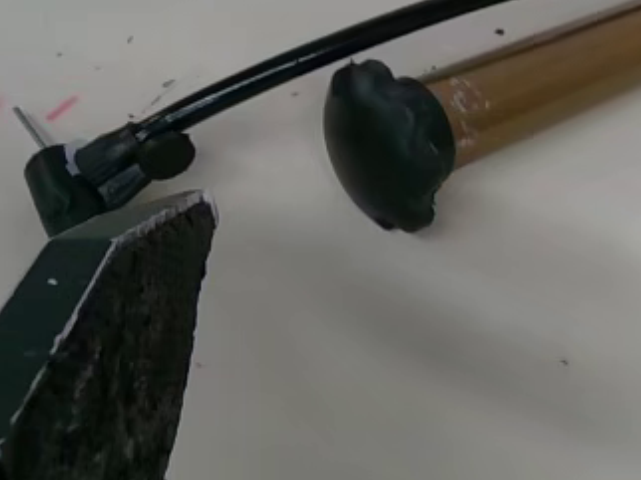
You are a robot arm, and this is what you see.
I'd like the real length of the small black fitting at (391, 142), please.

1.8 in

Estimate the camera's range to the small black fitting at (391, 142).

7.7 in

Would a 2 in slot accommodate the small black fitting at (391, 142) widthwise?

Yes

